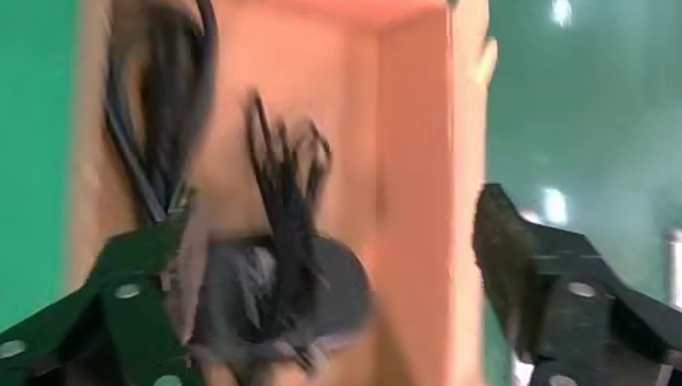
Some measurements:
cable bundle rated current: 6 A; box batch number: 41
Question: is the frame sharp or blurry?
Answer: It's blurry, with the box contents looking smeared.

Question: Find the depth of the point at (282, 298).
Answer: Approximately 0.29 m

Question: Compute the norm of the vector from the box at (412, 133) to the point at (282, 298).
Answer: Approximately 0.13 m

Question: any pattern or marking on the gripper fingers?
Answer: Light, round screw-like spots

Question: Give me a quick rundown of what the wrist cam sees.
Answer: An open orange-tan box holds bundled black cables and a dark rounded object. Dark gripper fingers come in from the lower left and lower right. The surface around the box is green.

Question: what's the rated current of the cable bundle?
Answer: The cable bundle is rated at 6 A.

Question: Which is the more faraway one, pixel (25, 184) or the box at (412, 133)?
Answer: The box at (412, 133)

